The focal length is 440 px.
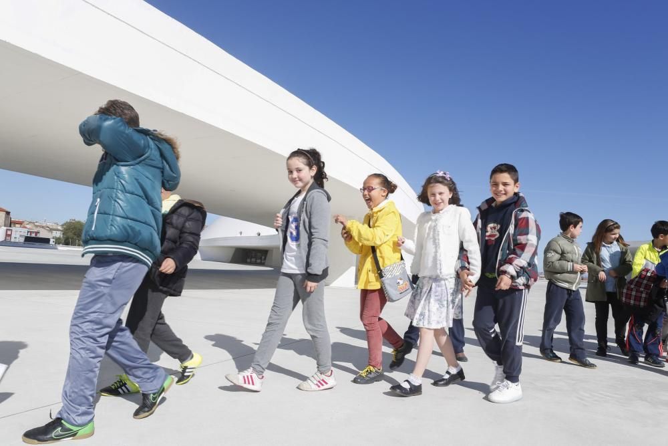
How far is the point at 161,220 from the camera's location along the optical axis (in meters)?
2.60

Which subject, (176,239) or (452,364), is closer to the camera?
(176,239)

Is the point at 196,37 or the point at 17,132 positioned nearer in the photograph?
the point at 196,37

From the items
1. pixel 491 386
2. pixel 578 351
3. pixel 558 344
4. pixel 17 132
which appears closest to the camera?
pixel 491 386

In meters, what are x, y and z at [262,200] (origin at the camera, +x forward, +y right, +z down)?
(13.85, -2.26, -0.72)

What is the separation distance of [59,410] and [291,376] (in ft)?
4.85

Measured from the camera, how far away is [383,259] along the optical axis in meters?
3.23

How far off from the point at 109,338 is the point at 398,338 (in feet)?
7.30

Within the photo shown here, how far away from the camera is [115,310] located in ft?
6.99

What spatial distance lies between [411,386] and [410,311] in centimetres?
56

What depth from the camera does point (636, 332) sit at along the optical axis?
450 centimetres

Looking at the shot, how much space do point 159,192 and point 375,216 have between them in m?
1.58

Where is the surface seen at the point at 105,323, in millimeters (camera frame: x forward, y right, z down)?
(2098, -1098, 485)

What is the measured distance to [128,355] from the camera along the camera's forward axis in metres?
2.27

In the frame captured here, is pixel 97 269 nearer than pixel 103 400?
Yes

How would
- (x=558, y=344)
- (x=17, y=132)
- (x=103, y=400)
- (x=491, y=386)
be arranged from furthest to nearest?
(x=17, y=132) → (x=558, y=344) → (x=491, y=386) → (x=103, y=400)

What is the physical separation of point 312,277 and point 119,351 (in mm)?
1155

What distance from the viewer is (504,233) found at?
302cm

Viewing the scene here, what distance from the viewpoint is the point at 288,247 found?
296 cm

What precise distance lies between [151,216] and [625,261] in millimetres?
4852

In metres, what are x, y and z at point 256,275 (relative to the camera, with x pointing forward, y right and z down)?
(19.92, -3.53, 2.38)

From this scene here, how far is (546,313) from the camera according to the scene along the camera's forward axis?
4.45 meters

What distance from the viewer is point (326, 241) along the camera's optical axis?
9.31ft
